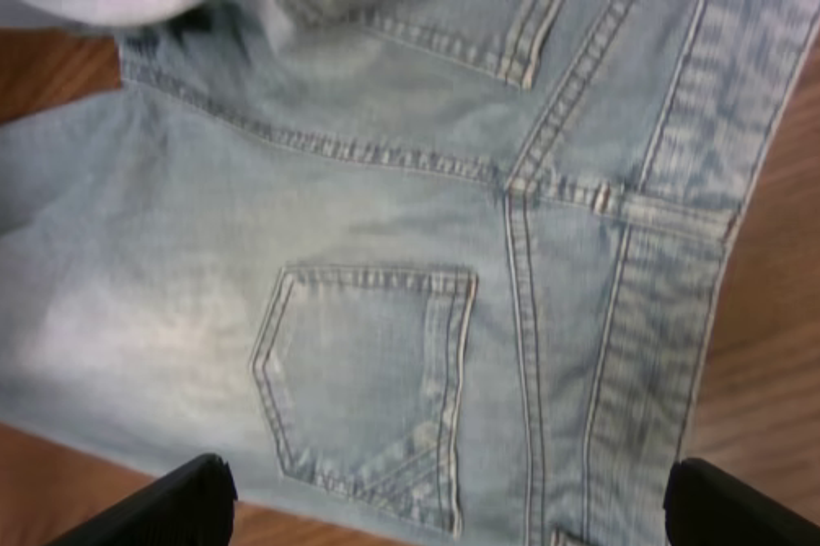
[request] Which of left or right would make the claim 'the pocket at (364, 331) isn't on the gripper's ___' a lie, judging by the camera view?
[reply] left
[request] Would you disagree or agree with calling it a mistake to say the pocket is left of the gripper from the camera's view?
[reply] disagree
